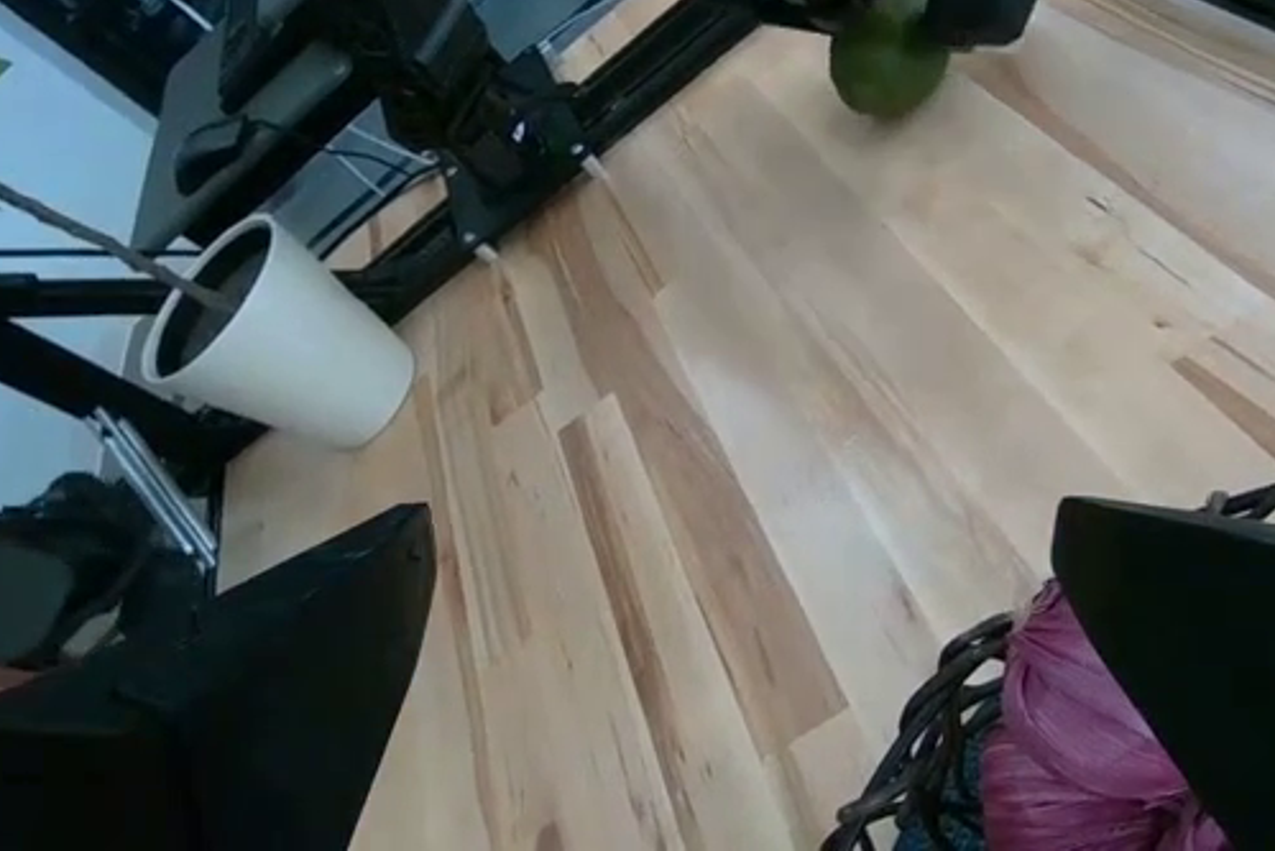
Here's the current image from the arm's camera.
> What's the actual width across the white pot seen at [277, 328]?
about 14.7 cm
